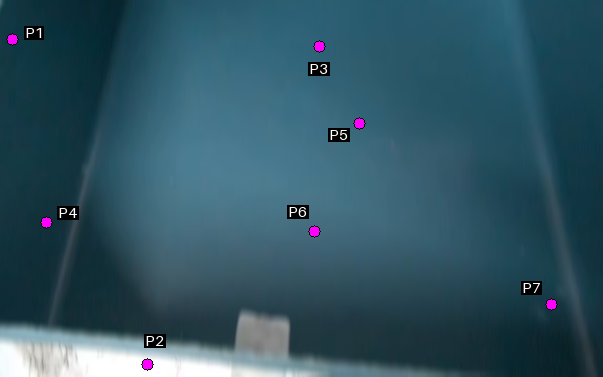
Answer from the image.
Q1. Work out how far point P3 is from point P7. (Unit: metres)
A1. I'd say 0.117 metres.

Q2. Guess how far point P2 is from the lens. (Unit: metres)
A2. It's roughly 0.249 metres from the lens.

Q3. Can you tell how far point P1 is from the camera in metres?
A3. It's 0.102 metres away.

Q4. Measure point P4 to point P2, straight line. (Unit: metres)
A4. Approximately 0.175 metres.

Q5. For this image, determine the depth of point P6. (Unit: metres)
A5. Somewhere near 0.132 metres.

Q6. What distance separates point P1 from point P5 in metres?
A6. About 0.124 metres apart.

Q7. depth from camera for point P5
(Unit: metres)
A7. It's 0.143 metres away.

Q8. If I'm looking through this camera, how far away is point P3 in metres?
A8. Point P3 sits about 0.153 metres away.

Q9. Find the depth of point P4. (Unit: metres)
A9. Roughly 0.117 metres from the viewpoint.

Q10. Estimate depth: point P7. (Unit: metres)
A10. Roughly 0.127 metres.

